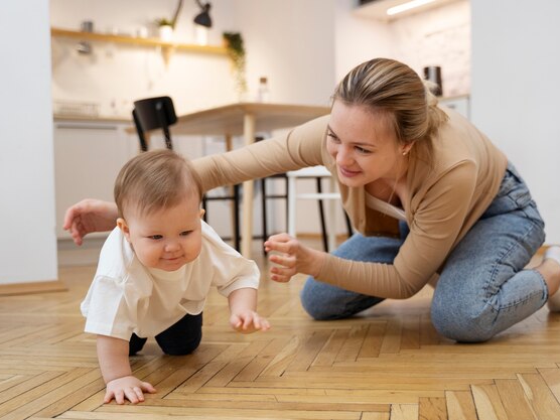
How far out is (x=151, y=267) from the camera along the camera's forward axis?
1.27 meters

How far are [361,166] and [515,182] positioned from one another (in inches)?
26.2

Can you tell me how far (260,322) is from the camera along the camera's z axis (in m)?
1.26

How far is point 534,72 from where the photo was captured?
399 cm

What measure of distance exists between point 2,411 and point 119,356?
22 centimetres

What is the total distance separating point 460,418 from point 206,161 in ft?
2.94

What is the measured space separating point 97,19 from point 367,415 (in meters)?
6.11

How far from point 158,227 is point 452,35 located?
497 cm

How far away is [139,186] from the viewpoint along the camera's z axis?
1209mm

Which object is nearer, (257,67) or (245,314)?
(245,314)

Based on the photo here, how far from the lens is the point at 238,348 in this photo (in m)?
1.60

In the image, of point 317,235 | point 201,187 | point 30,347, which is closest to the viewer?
point 201,187

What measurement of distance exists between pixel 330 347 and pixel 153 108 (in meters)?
1.76

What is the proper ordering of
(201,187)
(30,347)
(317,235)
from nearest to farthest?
(201,187), (30,347), (317,235)

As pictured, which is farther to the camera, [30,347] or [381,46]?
[381,46]

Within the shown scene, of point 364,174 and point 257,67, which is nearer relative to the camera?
point 364,174

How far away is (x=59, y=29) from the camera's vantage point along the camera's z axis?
6.09 m

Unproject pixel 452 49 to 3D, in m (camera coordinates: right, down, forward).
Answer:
(1.45, -1.35, 5.65)

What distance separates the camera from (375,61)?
1.42m

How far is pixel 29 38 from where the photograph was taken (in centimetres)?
276

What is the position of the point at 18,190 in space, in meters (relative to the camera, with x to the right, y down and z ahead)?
(-1.06, -0.08, 2.76)

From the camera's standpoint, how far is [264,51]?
6734mm

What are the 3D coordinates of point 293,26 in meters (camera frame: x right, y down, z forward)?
(0.13, -1.71, 6.28)
